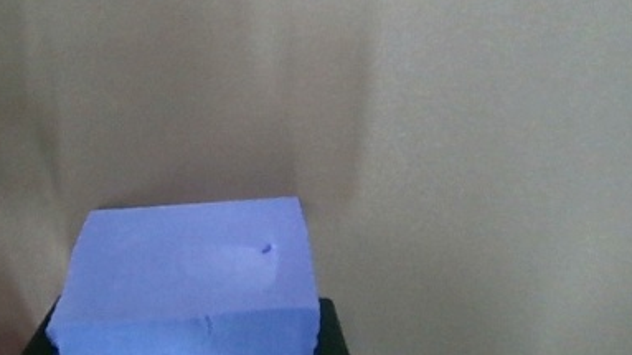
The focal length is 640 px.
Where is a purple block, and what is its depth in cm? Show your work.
Pixel: (183, 326)
Edges: (60, 349), (312, 349)
Size in the image = 312 - 60 = 252 px
Real size ≈ 5.0 cm
Distance from the camera = focal length * real size / size in the image = 640 * 5.0 / 252 = 12.7 cm
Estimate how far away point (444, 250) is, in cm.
18.4
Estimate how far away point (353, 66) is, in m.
0.171
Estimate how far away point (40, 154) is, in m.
0.179
